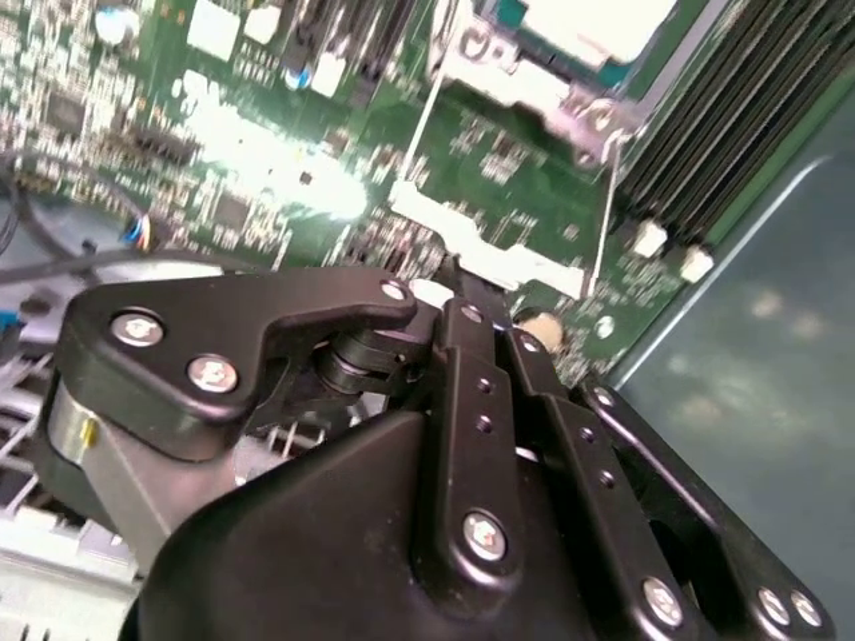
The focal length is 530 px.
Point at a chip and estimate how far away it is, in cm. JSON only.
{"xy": [63, 112], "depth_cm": 17.0}
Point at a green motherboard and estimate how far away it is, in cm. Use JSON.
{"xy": [281, 179], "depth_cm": 18.2}
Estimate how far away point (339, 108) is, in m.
0.170
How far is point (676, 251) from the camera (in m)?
0.177
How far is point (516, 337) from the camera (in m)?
0.125
